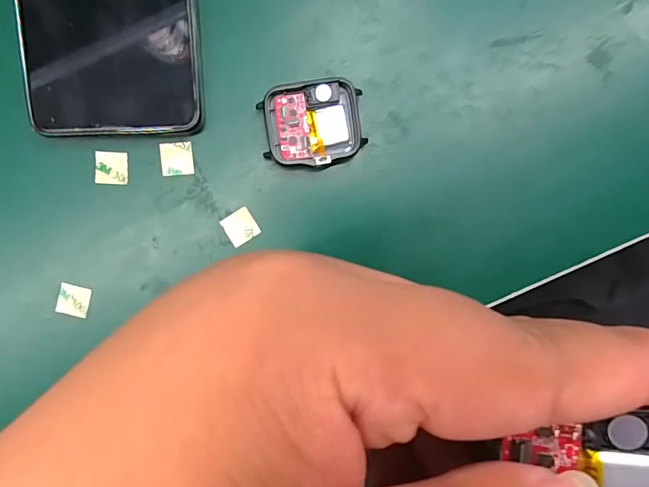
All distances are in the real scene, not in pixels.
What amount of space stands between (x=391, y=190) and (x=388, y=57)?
0.064 metres

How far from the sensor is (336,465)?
0.059 m

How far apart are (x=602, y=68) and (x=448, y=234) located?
0.361 ft

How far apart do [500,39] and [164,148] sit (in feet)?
0.564

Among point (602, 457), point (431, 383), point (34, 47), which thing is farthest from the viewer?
point (34, 47)

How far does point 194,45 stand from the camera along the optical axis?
0.640ft

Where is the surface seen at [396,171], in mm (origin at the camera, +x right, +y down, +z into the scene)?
(36, -36, 217)

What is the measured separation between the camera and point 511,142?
0.720 feet

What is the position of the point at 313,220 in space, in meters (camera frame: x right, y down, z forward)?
(-0.006, -0.012, 0.215)

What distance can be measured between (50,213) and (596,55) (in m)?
0.278

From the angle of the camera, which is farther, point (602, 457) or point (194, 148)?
point (194, 148)

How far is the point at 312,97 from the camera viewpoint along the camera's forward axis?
20.2 cm

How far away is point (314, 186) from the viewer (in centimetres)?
21.3

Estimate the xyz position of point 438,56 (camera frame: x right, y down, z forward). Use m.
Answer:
(0.055, -0.091, 0.214)

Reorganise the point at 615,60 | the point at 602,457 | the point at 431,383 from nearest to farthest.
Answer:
the point at 431,383, the point at 602,457, the point at 615,60

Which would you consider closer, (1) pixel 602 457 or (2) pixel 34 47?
(1) pixel 602 457

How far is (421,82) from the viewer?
0.700ft

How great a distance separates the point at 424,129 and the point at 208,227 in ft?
0.384

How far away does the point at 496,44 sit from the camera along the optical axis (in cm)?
21.5

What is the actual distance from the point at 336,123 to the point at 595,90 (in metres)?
0.131

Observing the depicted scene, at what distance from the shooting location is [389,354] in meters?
0.060

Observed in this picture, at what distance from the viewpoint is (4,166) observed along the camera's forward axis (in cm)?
20.1

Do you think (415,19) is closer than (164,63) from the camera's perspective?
No
